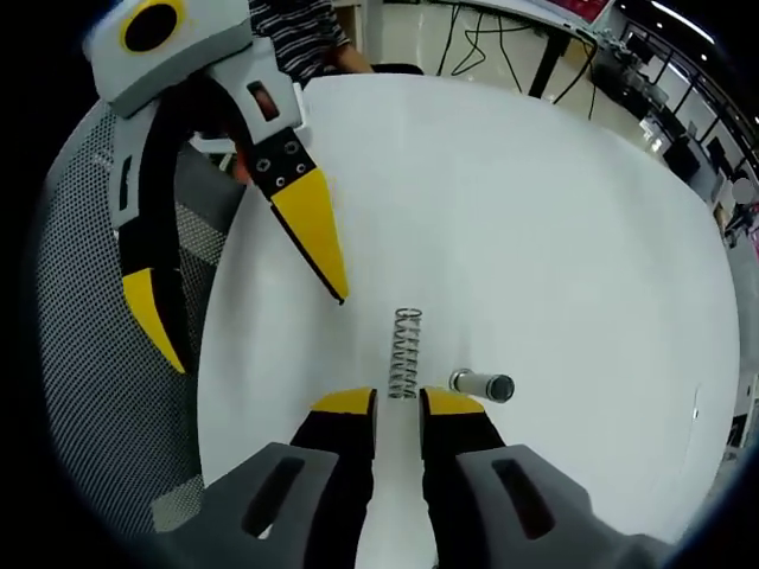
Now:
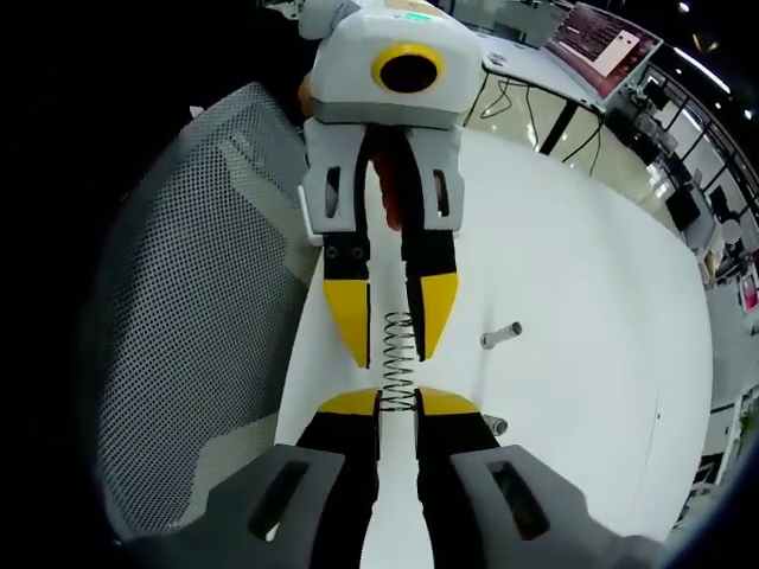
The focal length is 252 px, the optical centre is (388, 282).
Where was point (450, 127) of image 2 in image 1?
moved
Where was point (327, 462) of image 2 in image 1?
on the gripper
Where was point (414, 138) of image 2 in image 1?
moved
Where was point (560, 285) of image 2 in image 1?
[583, 265]
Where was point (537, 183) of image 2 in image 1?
[526, 120]
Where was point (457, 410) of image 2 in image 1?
on the gripper
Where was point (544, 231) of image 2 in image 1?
[548, 184]
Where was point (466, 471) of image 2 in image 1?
on the gripper
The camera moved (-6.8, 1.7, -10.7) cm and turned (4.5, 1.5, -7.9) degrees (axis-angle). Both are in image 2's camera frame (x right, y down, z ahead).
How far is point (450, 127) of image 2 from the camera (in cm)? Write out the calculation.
In image 1: it moved, so can't triangulate
Depth by eye ≈ 11.5 cm
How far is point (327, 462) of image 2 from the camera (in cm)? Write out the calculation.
In image 1: it moves with the camera, so can't triangulate
Depth by eye ≈ 5.2 cm
